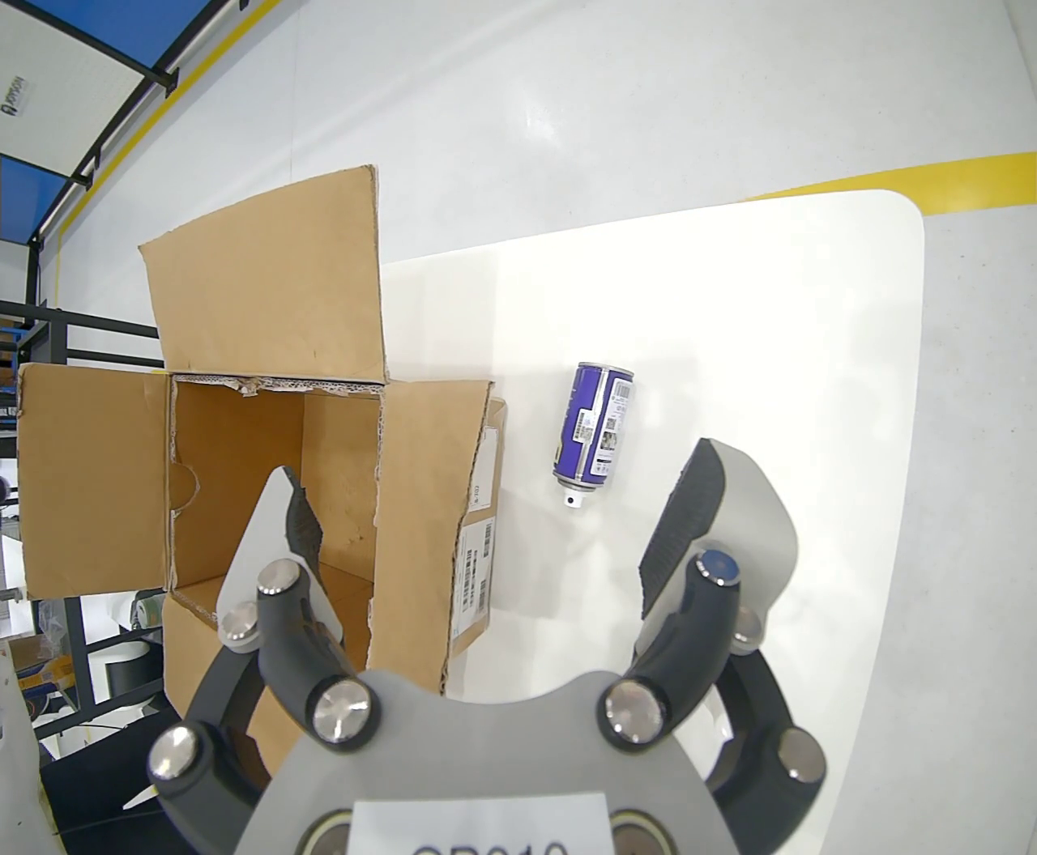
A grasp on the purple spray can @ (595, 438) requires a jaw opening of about 2 in.
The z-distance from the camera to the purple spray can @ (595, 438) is 12 in.
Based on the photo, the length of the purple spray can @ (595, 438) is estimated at 5 in.
